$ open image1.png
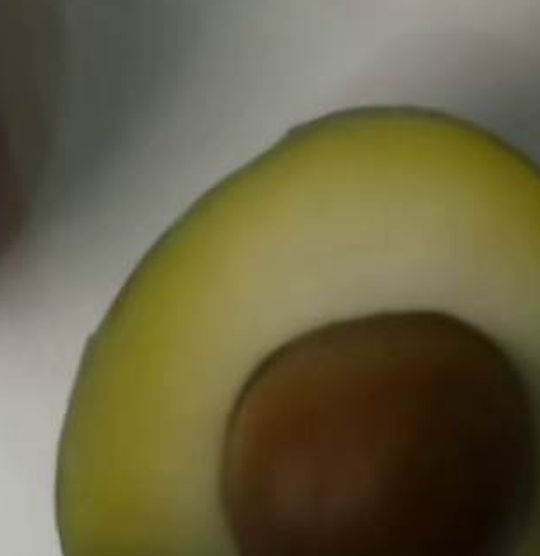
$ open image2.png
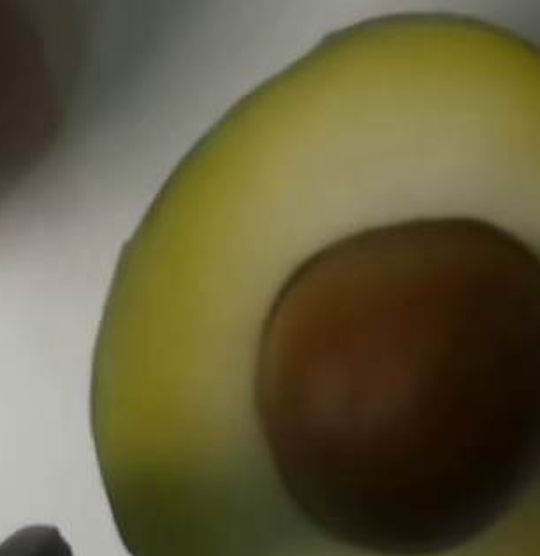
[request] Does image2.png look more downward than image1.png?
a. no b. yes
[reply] b
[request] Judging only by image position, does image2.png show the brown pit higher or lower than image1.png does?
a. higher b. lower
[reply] a
